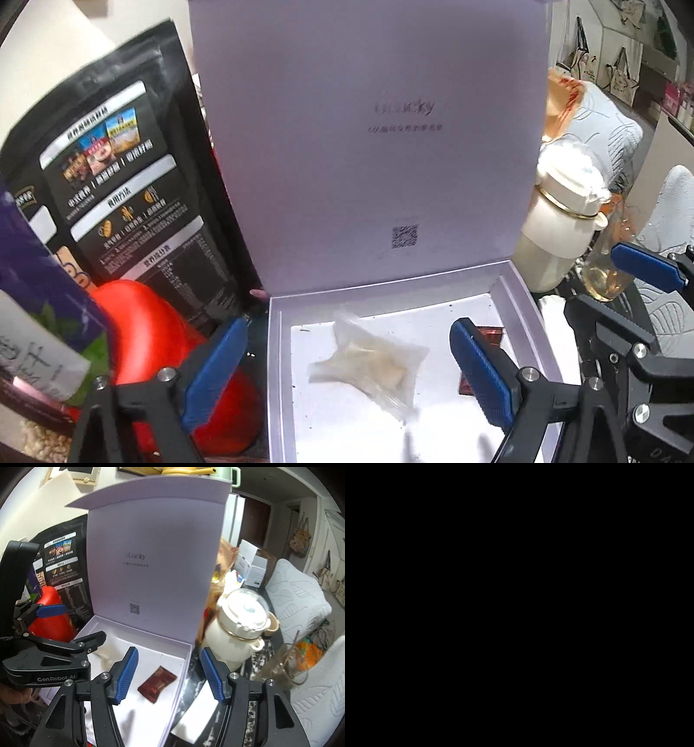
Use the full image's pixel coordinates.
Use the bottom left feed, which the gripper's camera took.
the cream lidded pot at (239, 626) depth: 6 inches.
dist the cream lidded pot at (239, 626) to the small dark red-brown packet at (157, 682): 7 inches.
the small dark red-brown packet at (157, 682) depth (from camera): 9 inches.
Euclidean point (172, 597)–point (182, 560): 2 inches.
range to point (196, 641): 10 inches.
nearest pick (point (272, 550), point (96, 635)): Point (96, 635).
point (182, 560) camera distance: 6 inches.
